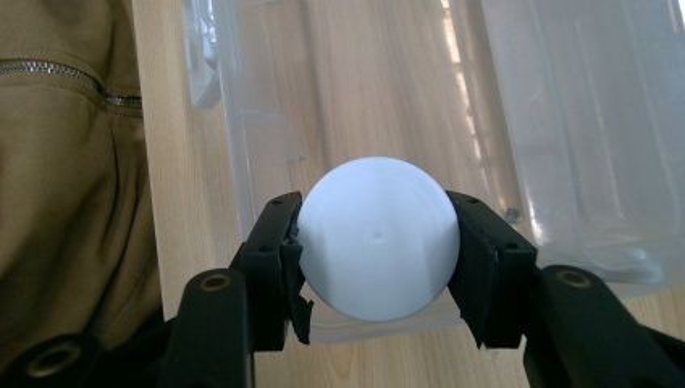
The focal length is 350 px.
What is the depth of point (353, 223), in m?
0.084
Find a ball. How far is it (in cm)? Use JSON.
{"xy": [380, 238], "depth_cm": 8.3}
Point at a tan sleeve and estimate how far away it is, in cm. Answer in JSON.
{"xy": [65, 162], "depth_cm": 22.9}
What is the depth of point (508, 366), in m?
0.232
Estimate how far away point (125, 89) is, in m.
0.289
